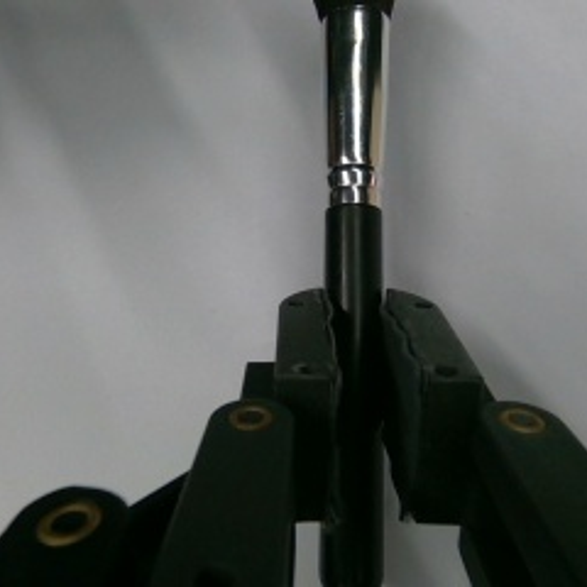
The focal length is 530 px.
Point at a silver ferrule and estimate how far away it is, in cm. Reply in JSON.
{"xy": [355, 25], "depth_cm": 9.8}
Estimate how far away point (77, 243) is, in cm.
15.1
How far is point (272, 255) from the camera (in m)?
0.138
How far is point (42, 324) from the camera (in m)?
0.145
